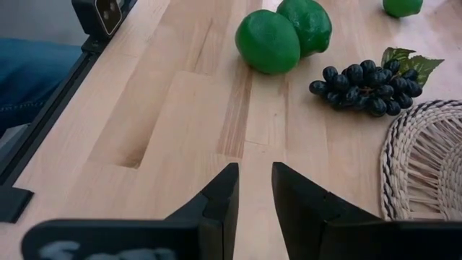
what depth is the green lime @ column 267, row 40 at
25.8 cm
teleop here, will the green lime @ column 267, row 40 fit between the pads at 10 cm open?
Yes
